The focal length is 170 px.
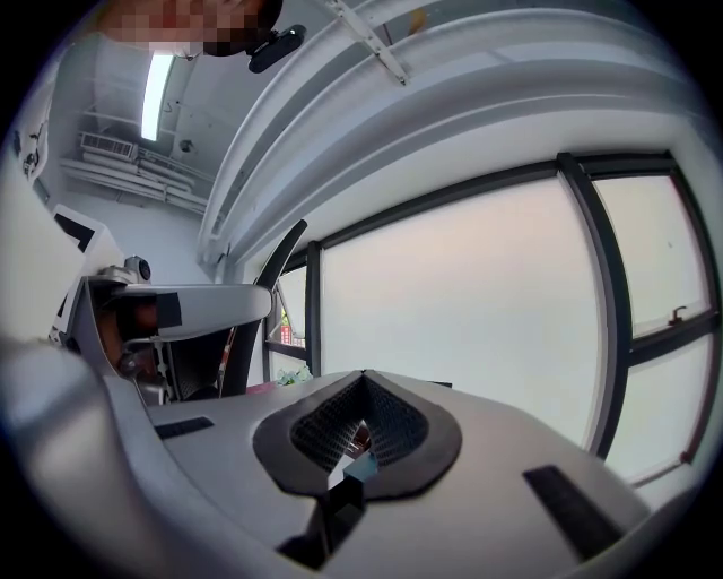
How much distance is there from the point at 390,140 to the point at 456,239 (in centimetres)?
57.3

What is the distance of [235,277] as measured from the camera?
193.7 centimetres

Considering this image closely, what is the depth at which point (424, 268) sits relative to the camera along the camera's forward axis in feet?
2.765

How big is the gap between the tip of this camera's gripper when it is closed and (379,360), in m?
0.897

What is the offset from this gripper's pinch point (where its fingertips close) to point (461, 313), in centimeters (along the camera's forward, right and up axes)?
(59.9, 45.0, -6.1)

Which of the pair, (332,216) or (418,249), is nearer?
(418,249)

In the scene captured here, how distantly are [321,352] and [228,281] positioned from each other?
6.057 ft

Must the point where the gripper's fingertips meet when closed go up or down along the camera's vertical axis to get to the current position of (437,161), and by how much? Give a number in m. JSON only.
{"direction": "up", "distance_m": 0.590}

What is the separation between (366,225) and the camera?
3.393 ft

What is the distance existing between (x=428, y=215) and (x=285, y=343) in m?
1.691

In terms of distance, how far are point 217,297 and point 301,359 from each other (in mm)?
1363

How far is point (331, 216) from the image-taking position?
0.993m

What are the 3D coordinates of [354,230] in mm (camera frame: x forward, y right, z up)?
(1095, -63, 388)

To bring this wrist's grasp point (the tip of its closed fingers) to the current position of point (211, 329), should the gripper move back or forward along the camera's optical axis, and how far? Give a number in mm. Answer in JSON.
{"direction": "back", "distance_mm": 24}

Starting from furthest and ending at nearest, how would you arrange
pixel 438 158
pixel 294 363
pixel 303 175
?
pixel 294 363, pixel 303 175, pixel 438 158

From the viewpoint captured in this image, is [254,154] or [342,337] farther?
[254,154]

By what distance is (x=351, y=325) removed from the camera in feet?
3.526

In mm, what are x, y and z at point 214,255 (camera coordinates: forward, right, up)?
(1757, -1922, 432)

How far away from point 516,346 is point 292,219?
4.725 ft

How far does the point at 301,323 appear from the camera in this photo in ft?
5.109

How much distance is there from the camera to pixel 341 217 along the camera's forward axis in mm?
1014

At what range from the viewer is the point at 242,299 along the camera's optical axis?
10.0 centimetres

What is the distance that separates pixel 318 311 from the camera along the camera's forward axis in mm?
1224

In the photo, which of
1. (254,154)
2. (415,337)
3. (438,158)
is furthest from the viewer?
(254,154)

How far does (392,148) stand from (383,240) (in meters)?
0.506

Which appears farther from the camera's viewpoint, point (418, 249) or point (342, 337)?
point (342, 337)

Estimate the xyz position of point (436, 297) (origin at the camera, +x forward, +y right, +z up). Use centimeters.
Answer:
(78.6, 35.3, -4.6)
